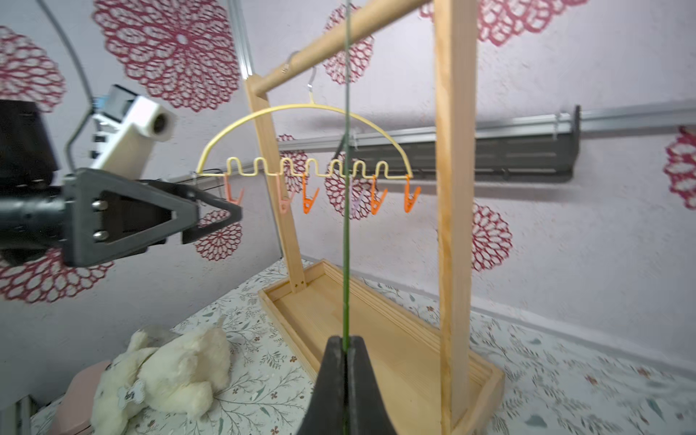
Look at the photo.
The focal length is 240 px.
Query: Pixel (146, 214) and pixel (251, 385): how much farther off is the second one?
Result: It's 302 mm deeper.
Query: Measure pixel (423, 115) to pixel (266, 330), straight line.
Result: 644 mm
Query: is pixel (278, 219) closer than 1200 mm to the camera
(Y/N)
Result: Y
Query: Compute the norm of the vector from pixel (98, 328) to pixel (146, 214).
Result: Close to 706 mm.
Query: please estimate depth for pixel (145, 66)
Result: Close to 664 mm.
